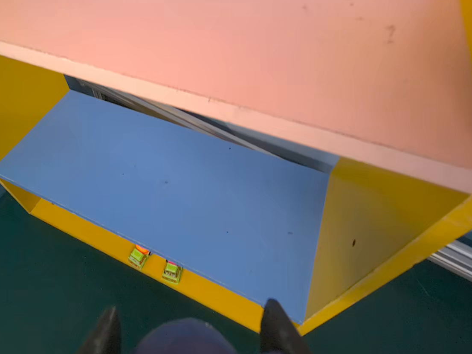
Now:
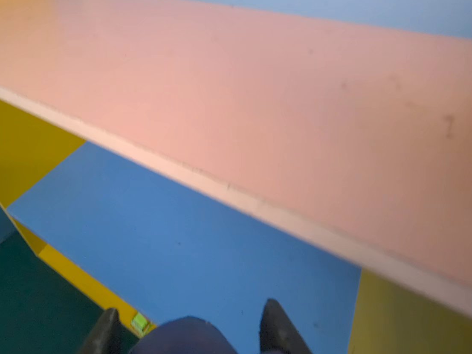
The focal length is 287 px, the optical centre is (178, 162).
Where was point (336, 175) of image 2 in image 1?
[299, 81]
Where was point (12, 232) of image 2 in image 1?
[1, 194]
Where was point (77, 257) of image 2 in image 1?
[71, 207]
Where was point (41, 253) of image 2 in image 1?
[34, 209]
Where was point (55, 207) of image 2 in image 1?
[41, 164]
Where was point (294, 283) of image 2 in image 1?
[271, 205]
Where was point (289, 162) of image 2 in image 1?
[260, 75]
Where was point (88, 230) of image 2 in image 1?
[77, 182]
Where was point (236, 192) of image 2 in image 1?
[217, 104]
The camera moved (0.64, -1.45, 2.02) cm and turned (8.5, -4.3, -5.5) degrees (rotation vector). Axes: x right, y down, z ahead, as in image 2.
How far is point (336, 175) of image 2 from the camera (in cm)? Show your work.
Same point in image 1: (299, 81)
Lens distortion: small, but non-square pixels can throw off triangulation
Depth by eye ≈ 11.8 cm
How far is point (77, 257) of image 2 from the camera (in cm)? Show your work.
Same point in image 1: (71, 207)
Lens distortion: small, but non-square pixels can throw off triangulation
Depth by eye ≈ 40.2 cm
